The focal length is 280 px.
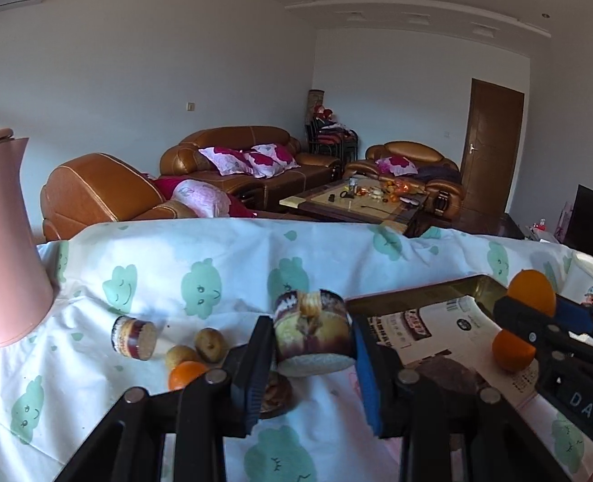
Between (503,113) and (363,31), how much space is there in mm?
2595

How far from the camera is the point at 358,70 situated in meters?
3.830

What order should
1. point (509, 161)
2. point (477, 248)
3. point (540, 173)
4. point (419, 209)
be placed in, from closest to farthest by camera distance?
point (477, 248) → point (419, 209) → point (540, 173) → point (509, 161)

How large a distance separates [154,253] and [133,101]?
7.834ft

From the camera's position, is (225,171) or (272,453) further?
(225,171)

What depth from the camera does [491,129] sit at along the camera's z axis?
321.8 cm

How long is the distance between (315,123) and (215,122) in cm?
176.4

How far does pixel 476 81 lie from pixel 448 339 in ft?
15.114

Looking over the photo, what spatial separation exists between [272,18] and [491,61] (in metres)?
3.310

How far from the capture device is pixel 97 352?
0.183m

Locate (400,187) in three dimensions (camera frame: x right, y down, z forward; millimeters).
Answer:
(821, -428, 2055)

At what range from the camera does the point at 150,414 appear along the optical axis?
6.2 centimetres

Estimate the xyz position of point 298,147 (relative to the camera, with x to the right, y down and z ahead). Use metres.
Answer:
(0.022, -1.339, 3.796)

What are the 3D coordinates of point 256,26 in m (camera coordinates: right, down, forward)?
(-0.554, -2.770, 2.761)

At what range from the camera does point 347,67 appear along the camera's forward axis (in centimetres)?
388.6

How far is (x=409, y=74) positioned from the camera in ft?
11.473

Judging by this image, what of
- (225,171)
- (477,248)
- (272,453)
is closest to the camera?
(272,453)

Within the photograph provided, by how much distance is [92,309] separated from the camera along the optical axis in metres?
0.224

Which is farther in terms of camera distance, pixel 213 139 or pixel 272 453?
pixel 213 139

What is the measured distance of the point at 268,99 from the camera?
344.1 cm

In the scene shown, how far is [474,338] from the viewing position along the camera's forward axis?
0.231 metres

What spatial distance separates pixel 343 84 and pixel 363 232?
15.054 feet
